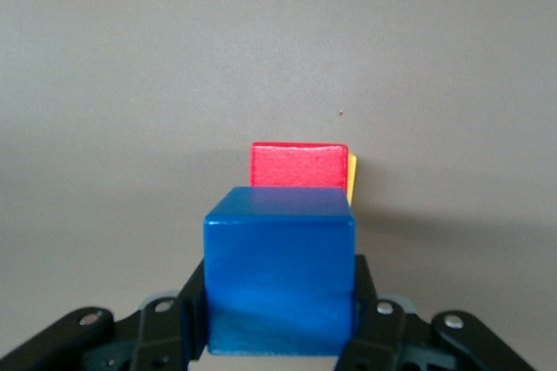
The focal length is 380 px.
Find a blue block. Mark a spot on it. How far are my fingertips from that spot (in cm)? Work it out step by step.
Where the fingertips would meet: at (287, 275), depth ≈ 16.4 cm
Blue block: at (279, 269), depth ≈ 12.8 cm
Ahead = object depth − fingertip depth = 12.8 − 16.4 = -3.6 cm
Right of the fingertips ≈ 0.0 cm
Down from the fingertips ≈ -1.5 cm
Distance = √(ahead² + right² + down²) = √((-3.6)² + 0.0² + (-1.5)²) = 3.9 cm
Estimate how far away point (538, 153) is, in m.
0.278
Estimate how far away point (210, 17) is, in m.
0.297
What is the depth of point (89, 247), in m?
0.303
